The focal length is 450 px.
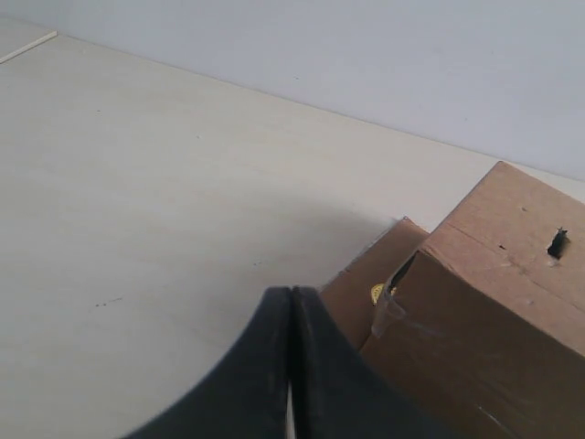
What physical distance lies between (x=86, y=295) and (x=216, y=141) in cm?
25.4

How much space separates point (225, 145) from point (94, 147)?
138 millimetres

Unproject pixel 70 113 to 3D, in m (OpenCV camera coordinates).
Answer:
(-0.241, -0.093, 0.497)

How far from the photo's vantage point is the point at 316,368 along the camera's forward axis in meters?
0.079

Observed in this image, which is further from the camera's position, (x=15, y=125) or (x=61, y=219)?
(x=15, y=125)

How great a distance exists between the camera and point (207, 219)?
16.18 inches

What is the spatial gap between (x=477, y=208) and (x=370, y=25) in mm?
358

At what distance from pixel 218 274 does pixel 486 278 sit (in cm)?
19.7

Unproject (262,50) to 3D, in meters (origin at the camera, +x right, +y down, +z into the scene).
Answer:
(-0.039, -0.208, 0.635)

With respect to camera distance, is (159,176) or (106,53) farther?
(106,53)

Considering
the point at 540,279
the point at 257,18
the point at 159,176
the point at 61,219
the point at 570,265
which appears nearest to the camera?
the point at 540,279

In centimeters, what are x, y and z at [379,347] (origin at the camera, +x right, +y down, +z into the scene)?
(6.0, 10.1, 30.7)

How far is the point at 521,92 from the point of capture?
24.67 inches

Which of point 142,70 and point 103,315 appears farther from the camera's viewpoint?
point 142,70

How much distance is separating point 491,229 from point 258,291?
0.581 feet

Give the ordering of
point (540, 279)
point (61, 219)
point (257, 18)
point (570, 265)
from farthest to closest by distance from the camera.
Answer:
point (257, 18), point (61, 219), point (570, 265), point (540, 279)

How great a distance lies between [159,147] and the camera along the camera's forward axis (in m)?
0.485

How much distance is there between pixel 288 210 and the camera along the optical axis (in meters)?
0.450

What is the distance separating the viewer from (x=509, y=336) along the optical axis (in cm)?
25.1

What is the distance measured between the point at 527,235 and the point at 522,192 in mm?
63

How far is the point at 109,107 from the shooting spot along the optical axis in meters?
0.527

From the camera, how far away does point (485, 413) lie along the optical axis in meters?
0.276

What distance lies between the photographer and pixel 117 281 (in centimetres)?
33.3
